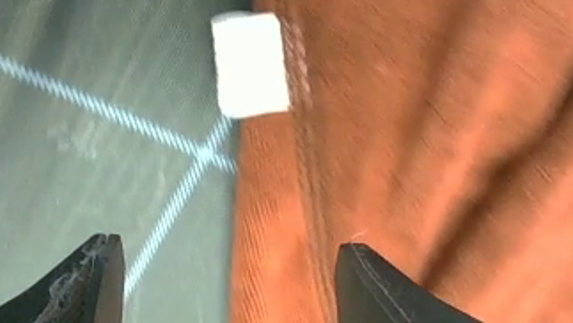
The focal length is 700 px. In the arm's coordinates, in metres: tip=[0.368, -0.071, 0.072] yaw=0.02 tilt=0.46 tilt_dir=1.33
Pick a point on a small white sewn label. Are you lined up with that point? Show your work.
Small white sewn label: pixel (252, 89)
Spot straight below the gripper: (205, 156)
Gap right in the picture ≈ 0.011 m
Gap up in the picture ≈ 0.024 m
Picture right, in the arm's axes = (cos(yaw), sin(yaw)) = (cos(0.02), sin(0.02)) = (1.000, 0.020)
Picture up, in the arm's axes = (-sin(yaw), cos(yaw)) = (-0.020, 1.000)
Move = gap right · picture right + gap up · picture up = 0.011 · (1.000, 0.020) + 0.024 · (-0.020, 1.000) = (0.011, 0.024) m
Goal = tip + move = (0.368, -0.071) + (0.011, 0.024) = (0.379, -0.047) m
Length of the move = √(0.011² + 0.024²) = 0.026 m
Lined up (within 0.02 m)? 0.026 ≥ 0.02, so no
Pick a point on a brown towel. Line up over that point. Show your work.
Brown towel: pixel (552, 77)
Spot straight below the gripper: (205, 156)
Gap right in the picture ≈ 0.091 m
Gap up in the picture ≈ 0.025 m
Picture right, in the arm's axes = (cos(yaw), sin(yaw)) = (cos(0.02), sin(0.02)) = (1.000, 0.020)
Picture up, in the arm's axes = (-sin(yaw), cos(yaw)) = (-0.020, 1.000)
Move = gap right · picture right + gap up · picture up = 0.091 · (1.000, 0.020) + 0.025 · (-0.020, 1.000) = (0.090, 0.027) m
Goal = tip + move = (0.368, -0.071) + (0.090, 0.027) = (0.458, -0.044) m
Length of the move = √(0.090² + 0.027²) = 0.094 m
Lined up already (within 0.02 m)? 0.094 ≥ 0.02, so no
